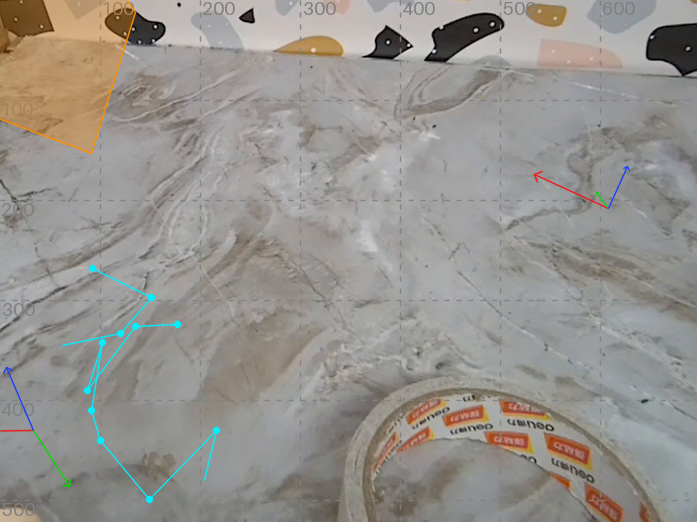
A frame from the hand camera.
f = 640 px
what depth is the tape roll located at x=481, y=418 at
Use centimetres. 24.8
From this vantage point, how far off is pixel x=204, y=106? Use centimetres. 40.0
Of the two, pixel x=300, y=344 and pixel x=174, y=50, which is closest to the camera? pixel x=300, y=344
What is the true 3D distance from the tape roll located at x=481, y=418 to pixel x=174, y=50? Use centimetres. 32.9
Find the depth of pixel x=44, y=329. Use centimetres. 25.7
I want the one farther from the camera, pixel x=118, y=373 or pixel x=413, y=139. pixel x=413, y=139
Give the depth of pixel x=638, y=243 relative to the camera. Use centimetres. 34.8
